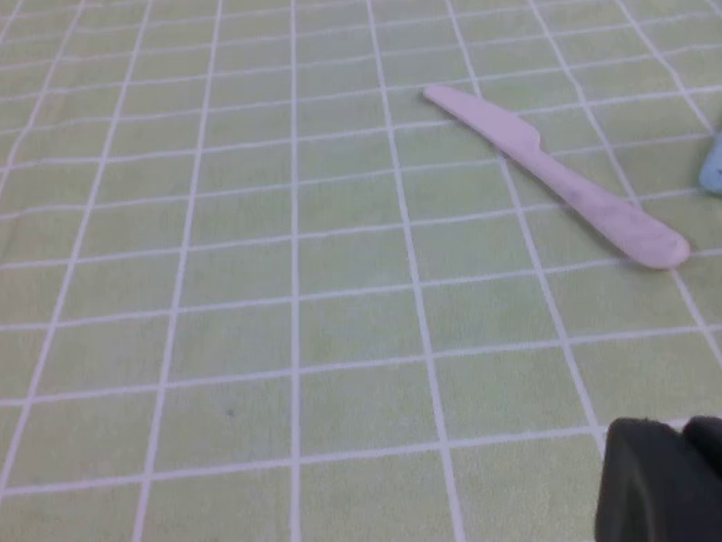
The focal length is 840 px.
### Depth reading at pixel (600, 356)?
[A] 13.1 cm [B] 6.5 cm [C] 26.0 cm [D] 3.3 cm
C

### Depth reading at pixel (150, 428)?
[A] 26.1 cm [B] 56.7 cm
A

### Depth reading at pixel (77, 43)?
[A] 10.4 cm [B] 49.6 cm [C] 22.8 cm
B

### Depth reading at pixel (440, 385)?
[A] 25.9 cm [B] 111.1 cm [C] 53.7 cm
A

